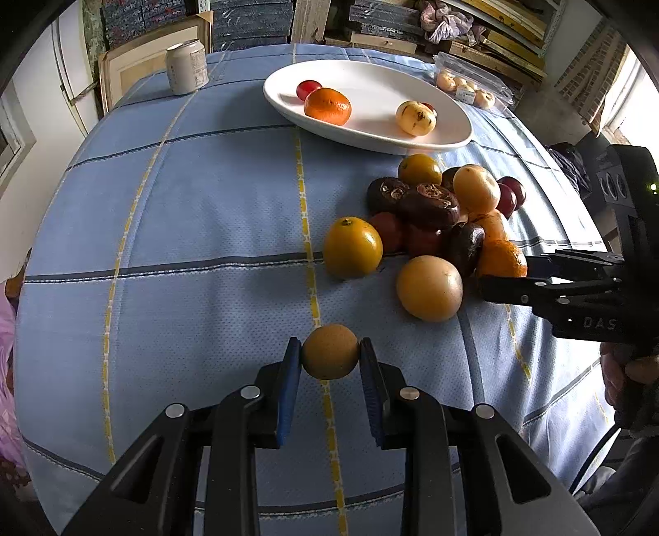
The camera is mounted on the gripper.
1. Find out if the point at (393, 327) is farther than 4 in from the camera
yes
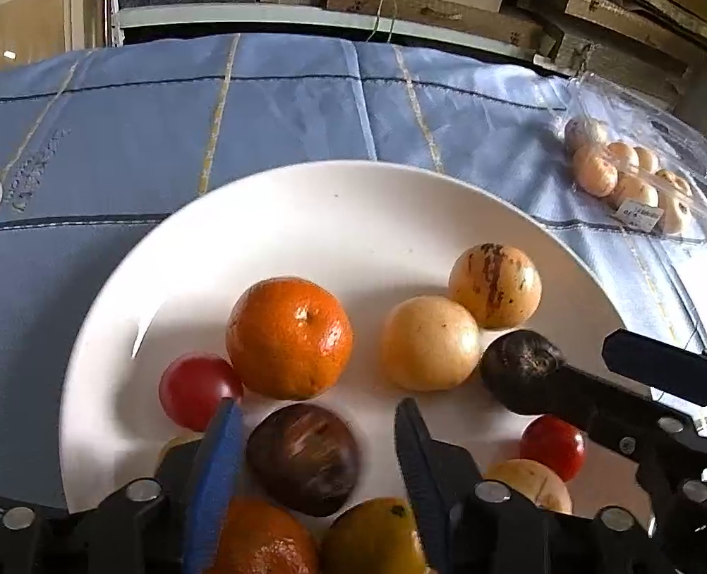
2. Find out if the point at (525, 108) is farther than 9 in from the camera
yes
